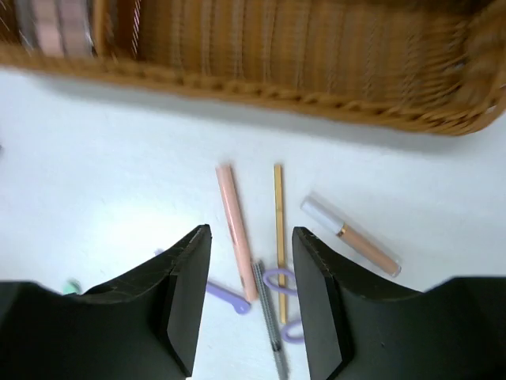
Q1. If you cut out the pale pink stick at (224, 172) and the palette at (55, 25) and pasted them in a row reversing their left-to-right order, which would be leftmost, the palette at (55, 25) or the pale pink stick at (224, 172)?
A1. the pale pink stick

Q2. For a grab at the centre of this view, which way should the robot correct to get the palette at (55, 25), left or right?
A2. left

